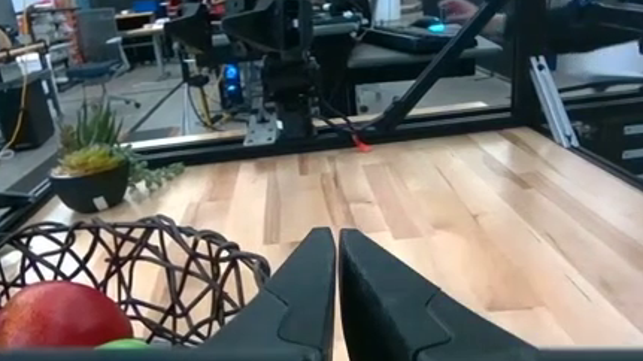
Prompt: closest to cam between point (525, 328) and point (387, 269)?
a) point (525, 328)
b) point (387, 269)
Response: b

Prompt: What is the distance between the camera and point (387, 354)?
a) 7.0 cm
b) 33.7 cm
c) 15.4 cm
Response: a

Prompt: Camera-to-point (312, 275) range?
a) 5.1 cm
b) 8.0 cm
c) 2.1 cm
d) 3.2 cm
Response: b

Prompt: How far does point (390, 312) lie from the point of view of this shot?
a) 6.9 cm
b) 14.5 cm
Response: a

